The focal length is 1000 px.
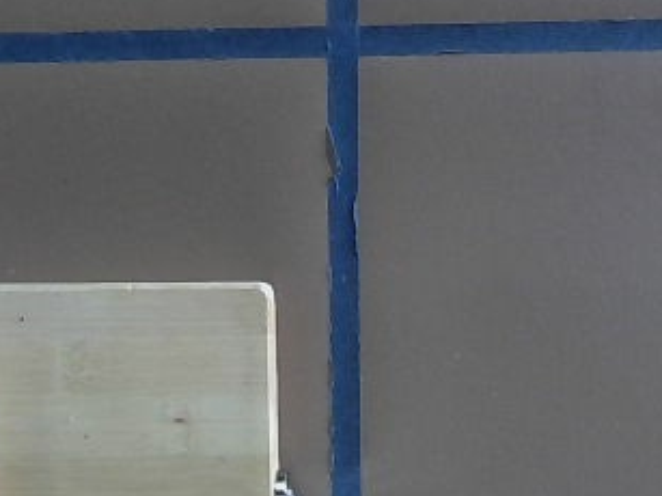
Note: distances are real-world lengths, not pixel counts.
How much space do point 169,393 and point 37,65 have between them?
11.9 centimetres

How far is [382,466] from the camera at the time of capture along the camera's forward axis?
33.8 centimetres

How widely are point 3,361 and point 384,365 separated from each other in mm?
125

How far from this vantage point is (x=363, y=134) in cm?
33.0

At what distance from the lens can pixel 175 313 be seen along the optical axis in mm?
326

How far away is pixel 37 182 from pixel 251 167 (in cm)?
7.3

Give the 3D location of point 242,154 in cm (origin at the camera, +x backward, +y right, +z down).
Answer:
(-33.4, -3.0, -3.1)

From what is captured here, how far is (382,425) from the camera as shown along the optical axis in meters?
0.337

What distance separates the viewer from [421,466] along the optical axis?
337 mm

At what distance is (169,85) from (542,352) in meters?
0.153

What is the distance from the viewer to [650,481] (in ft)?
1.086

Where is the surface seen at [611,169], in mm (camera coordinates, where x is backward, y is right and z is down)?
(-324, 92, -26)

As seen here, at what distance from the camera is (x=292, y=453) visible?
0.339 m

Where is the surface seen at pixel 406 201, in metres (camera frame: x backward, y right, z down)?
(-0.331, 0.025, -0.015)

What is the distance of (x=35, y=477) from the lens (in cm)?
33.2

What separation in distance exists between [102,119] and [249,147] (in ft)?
0.166

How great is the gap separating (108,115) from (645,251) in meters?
0.184

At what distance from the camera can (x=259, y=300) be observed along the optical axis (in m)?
0.323
